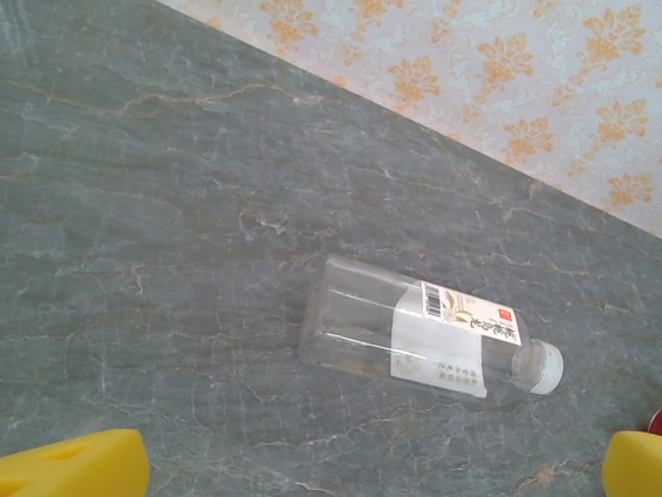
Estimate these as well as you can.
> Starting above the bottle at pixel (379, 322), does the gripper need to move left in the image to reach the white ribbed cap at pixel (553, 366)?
No.
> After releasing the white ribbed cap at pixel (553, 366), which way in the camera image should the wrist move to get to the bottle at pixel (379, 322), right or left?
Left.
